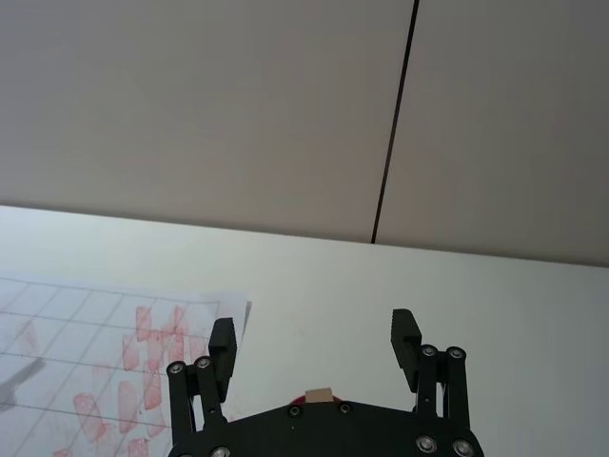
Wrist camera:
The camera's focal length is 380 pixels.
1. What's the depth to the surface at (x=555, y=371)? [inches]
13.3 inches
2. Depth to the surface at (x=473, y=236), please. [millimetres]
433 millimetres
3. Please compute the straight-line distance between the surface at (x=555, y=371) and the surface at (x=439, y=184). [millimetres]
206 millimetres
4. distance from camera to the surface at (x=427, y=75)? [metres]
0.335 metres
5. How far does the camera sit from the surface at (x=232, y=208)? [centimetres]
45.6 centimetres
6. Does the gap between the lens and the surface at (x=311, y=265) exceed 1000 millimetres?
nope
